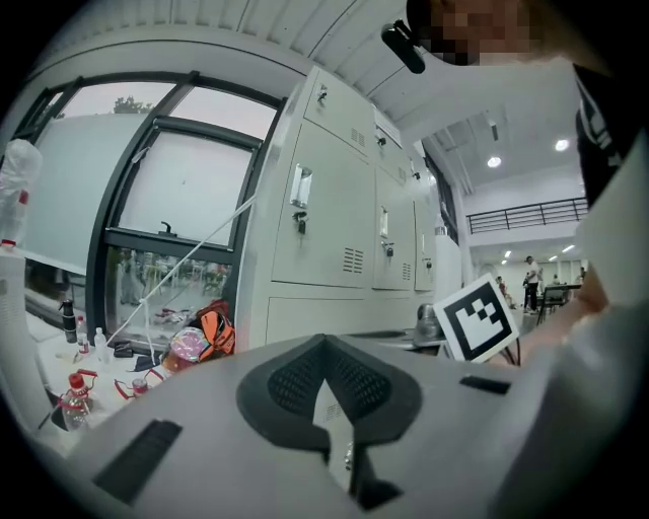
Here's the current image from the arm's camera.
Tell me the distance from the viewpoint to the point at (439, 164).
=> 374.4 cm
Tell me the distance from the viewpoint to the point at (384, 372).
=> 6.1 cm
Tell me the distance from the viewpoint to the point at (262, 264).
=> 27.5 cm
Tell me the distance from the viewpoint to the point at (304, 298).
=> 32.0 cm
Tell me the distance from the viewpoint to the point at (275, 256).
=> 29.0 cm
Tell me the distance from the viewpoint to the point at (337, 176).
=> 38.9 cm
